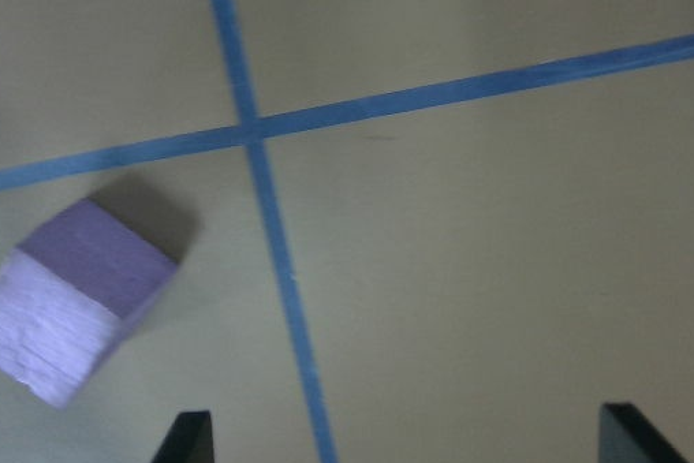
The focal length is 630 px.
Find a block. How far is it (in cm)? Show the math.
Pixel: (75, 287)
Edge pixels: (6, 257), (120, 341)
Size in pixels = √((120 - 6)² + (341 - 257)²) = 142 px
Real size ≈ 6.1 cm
Depth = focal length · real size / size in pixels = 630 · 6.1 / 142 = 27.1 cm
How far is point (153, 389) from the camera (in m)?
0.349
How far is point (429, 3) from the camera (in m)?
0.267
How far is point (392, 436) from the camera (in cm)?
33.8
